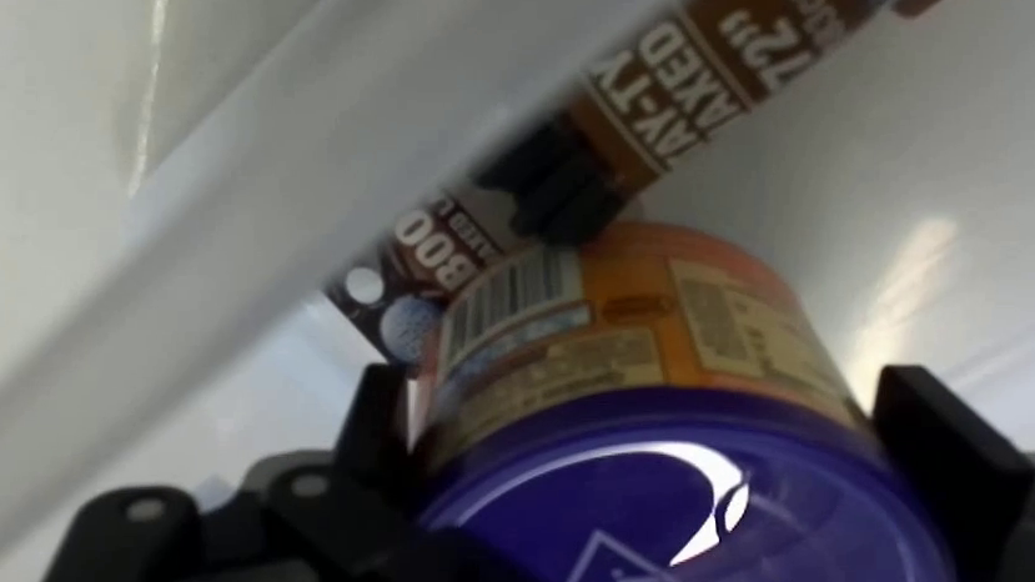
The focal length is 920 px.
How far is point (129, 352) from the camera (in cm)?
22.7
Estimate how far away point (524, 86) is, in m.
0.18
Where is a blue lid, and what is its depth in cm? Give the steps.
Location: (676, 431)
Opposite edges: (437, 490), (917, 507)
Span in the image = sqrt((917 - 437)**2 + (507 - 490)**2) = 480 px
Actual span ~ 6.6 cm
Depth = focal length * actual span / span in the image = 920 * 6.6 / 480 = 12.7 cm
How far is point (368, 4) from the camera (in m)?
0.18
